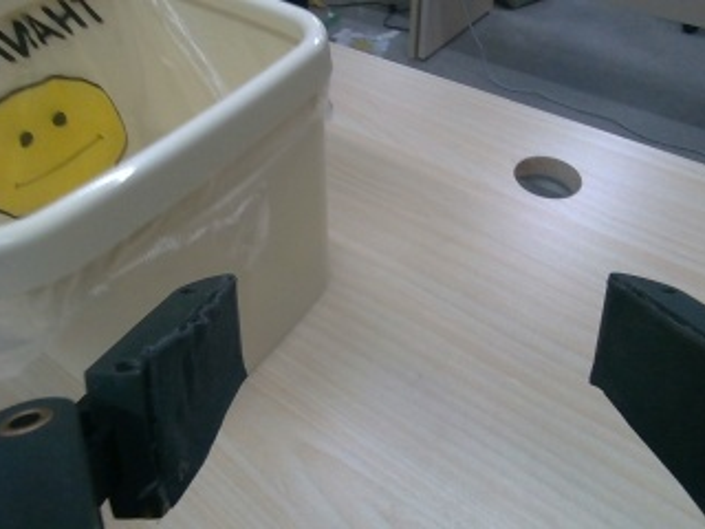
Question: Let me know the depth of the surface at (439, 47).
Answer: 1767 millimeters

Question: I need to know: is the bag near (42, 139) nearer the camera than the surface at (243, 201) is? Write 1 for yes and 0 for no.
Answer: 0

